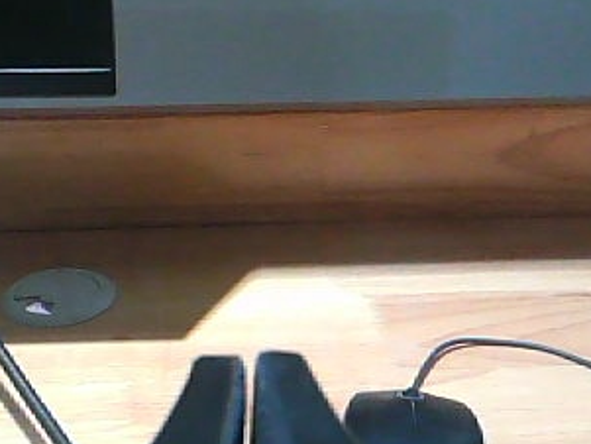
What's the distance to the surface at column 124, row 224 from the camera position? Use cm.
65.8 cm

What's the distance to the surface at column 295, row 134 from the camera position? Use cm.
64.3 cm

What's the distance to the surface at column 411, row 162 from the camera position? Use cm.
66.1 cm

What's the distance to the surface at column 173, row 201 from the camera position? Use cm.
65.4 cm

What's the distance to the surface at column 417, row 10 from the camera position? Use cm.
111.0 cm

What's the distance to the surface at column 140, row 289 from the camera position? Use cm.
58.6 cm

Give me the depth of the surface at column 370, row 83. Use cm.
114.4 cm

